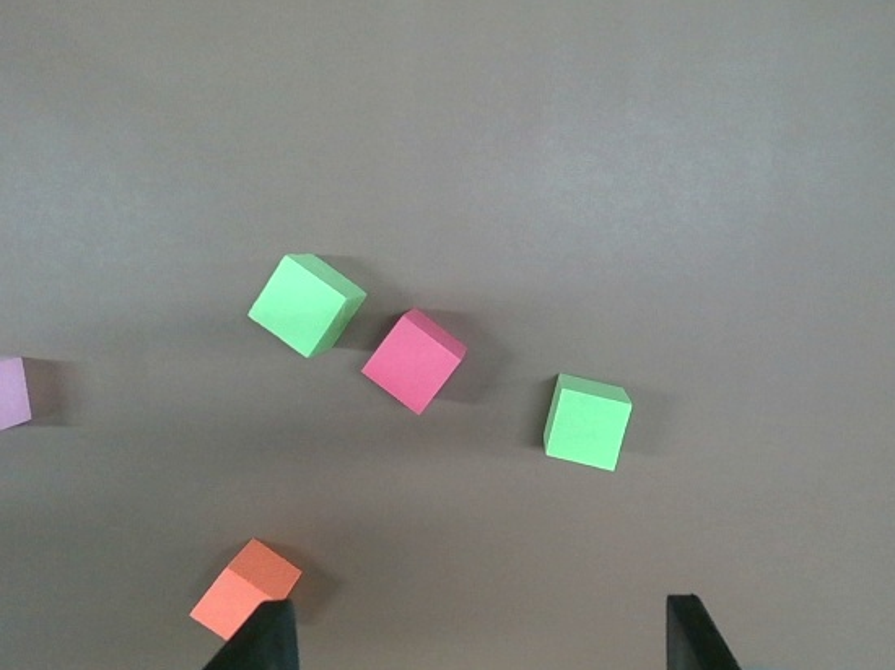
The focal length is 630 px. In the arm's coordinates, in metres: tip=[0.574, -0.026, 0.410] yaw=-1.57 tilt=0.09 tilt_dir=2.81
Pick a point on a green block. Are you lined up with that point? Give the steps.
Green block: pixel (309, 301)
Where the gripper would land: (521, 352)
Offset right in the image ~ -0.165 m
Offset up in the image ~ 0.052 m
Image right, in the arm's axes = (cos(yaw), sin(yaw)) = (cos(-1.57), sin(-1.57)) = (0.001, -1.000)
Image up, in the arm's axes = (-sin(yaw), cos(yaw)) = (1.000, 0.001)
Move = offset right * image right + offset up * image up = -0.165 * (0.001, -1.000) + 0.052 * (1.000, 0.001) = (0.052, 0.165) m
Target = tip + move = (0.574, -0.026) + (0.052, 0.165) = (0.626, 0.139) m
Distance to move = sqrt(0.052**2 + 0.165**2) = 0.173 m
Lined up (within 0.02 m)? 0.173 >= 0.02, so no
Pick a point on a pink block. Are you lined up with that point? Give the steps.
Pink block: pixel (414, 361)
Where the gripper would land: (521, 352)
Offset right in the image ~ -0.084 m
Offset up in the image ~ 0.003 m
Image right, in the arm's axes = (cos(yaw), sin(yaw)) = (cos(-1.57), sin(-1.57)) = (0.001, -1.000)
Image up, in the arm's axes = (-sin(yaw), cos(yaw)) = (1.000, 0.001)
Move = offset right * image right + offset up * image up = -0.084 * (0.001, -1.000) + 0.003 * (1.000, 0.001) = (0.003, 0.084) m
Target = tip + move = (0.574, -0.026) + (0.003, 0.084) = (0.577, 0.058) m
Distance to move = sqrt(0.003**2 + 0.084**2) = 0.084 m
Lined up (within 0.02 m)? 0.084 >= 0.02, so no
